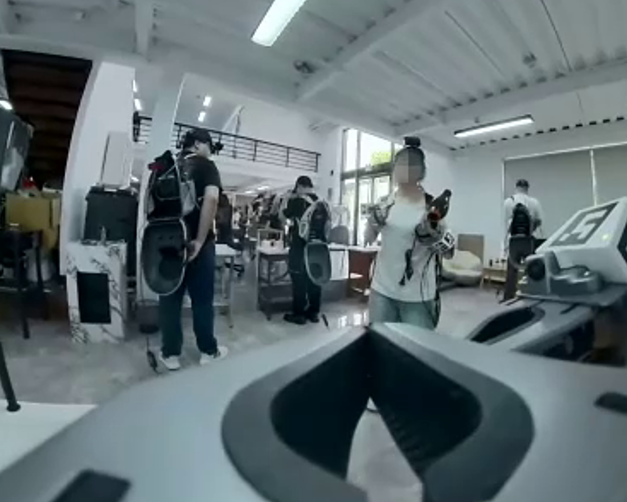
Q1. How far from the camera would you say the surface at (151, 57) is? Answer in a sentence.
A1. The distance from the camera to the surface at (151, 57) is 2.11 m.

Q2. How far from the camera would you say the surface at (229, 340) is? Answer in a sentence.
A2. The distance from the camera to the surface at (229, 340) is 2.40 m.

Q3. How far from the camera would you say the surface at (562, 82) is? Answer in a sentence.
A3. The distance from the camera to the surface at (562, 82) is 1.63 m.

